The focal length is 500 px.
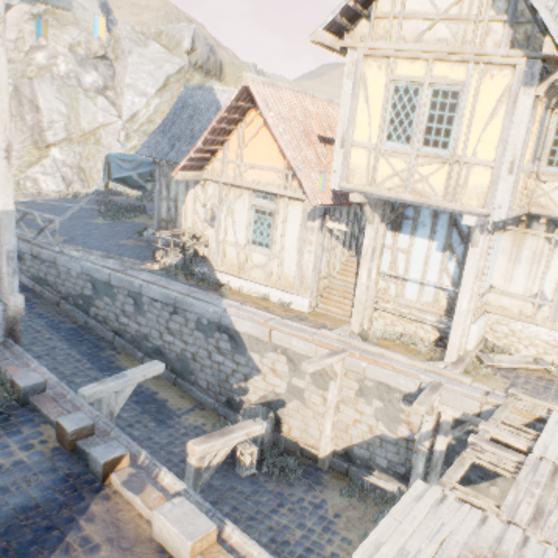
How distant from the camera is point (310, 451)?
43.9ft

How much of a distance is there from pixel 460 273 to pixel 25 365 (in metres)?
9.95

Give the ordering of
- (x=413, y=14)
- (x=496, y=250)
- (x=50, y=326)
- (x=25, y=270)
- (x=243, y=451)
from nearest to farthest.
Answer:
(x=243, y=451), (x=413, y=14), (x=496, y=250), (x=50, y=326), (x=25, y=270)

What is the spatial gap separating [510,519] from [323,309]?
9.21 meters

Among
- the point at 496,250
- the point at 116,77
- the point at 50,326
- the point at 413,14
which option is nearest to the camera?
the point at 413,14

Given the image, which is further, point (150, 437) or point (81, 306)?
point (81, 306)

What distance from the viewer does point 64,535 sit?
21.0 ft

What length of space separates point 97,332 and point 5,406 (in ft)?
29.6

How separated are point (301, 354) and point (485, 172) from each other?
648cm

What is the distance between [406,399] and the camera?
11.6 metres

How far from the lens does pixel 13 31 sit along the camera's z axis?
4256 centimetres

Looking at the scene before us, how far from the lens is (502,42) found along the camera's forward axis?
911 cm

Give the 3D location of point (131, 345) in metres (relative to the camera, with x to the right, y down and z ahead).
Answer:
(-4.69, 2.20, 17.09)

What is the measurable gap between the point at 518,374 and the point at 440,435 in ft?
9.29

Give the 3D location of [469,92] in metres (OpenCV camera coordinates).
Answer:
(3.85, -3.72, 9.68)

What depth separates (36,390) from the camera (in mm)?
9164

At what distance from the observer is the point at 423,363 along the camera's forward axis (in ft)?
38.0

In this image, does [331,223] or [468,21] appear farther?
[331,223]

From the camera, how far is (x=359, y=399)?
12.3 m

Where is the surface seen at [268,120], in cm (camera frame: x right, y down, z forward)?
(-18, -419, 1357)

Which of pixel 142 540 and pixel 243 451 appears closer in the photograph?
pixel 142 540

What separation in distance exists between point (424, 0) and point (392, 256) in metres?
6.10

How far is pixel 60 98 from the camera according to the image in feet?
135
